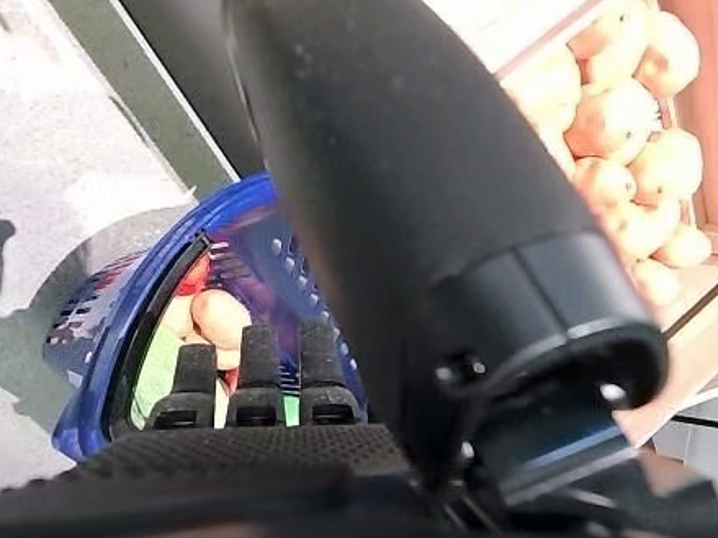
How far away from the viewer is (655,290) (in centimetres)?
56.9

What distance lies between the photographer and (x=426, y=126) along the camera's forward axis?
66mm

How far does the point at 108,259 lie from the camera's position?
0.600 meters

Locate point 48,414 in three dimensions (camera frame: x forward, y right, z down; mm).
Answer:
(546, -365, 171)

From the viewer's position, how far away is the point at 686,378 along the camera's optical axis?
56.9 cm

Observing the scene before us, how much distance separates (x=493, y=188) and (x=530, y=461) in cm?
3.2

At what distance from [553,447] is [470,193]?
3.1 cm

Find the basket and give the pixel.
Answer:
(97, 350)

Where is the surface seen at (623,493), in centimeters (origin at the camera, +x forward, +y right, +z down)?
(5.8, 2.9, 2.5)

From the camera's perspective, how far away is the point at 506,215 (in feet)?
0.195

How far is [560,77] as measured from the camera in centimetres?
39.2

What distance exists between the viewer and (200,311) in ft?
1.811

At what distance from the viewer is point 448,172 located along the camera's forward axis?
0.206 feet
